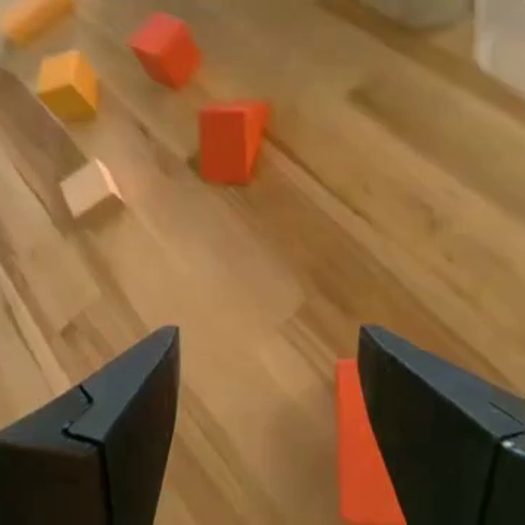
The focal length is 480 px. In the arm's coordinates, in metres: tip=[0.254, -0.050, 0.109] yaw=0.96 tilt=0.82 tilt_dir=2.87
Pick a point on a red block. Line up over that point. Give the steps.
Red block: pixel (363, 452)
Where the gripper would land: (341, 402)
Offset right in the picture ≈ 0.008 m
Offset up in the picture ≈ -0.021 m
Picture right, in the arm's axes = (cos(yaw), sin(yaw)) = (cos(0.96), sin(0.96)) = (0.574, 0.819)
Picture up, in the arm's axes = (-sin(yaw), cos(yaw)) = (-0.819, 0.574)
Move = offset right × picture right + offset up × picture up = 0.008 × (0.574, 0.819) + (-0.021) × (-0.819, 0.574) = (0.022, -0.006) m
New position = tip + move = (0.254, -0.050) + (0.022, -0.006) = (0.276, -0.056) m
Distance to move = √(0.022² + (-0.006)²) = 0.023 m
Lined up already (within 0.02 m)? 0.023 ≥ 0.02, so no
